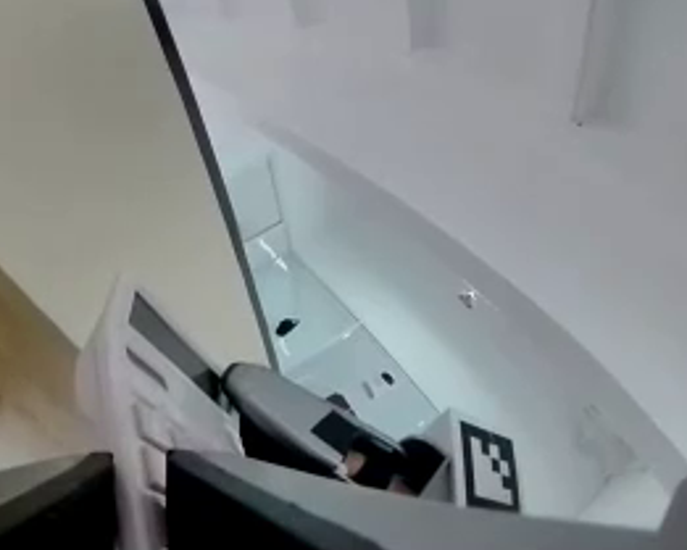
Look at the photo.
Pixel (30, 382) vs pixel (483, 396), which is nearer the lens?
pixel (30, 382)
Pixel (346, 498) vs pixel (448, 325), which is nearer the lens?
pixel (346, 498)
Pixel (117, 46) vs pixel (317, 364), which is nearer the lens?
pixel (117, 46)
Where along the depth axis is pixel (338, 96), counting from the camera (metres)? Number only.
3.06
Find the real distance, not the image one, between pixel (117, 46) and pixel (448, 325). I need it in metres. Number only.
3.53
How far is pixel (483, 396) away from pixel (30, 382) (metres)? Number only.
3.56
